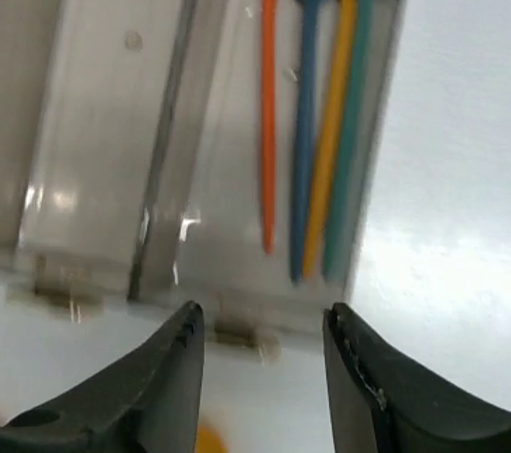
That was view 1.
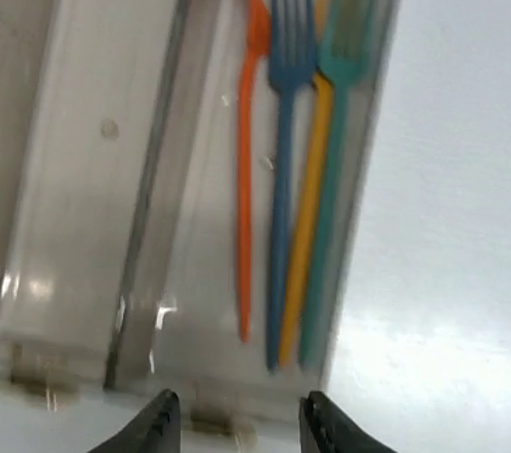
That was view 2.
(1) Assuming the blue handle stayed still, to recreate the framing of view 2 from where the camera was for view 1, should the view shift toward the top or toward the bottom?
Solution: toward the top
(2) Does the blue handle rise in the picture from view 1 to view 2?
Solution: no
